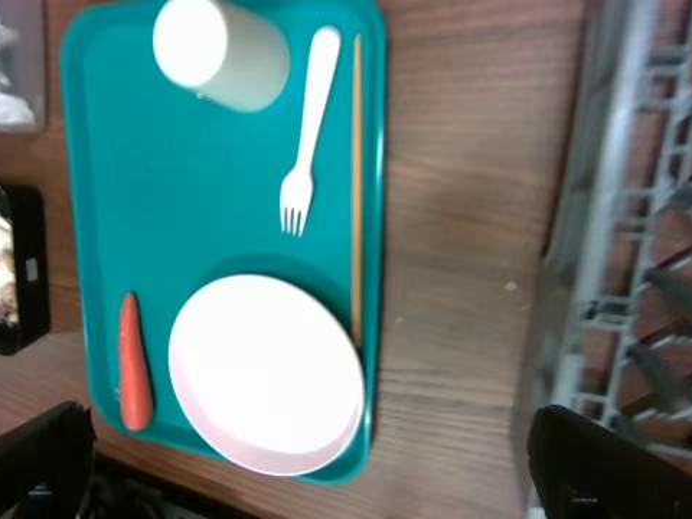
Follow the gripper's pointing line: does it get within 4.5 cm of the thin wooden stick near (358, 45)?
no
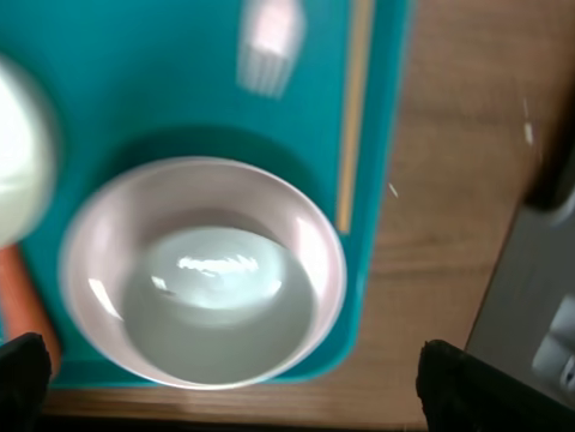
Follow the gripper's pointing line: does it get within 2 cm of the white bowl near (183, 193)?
no
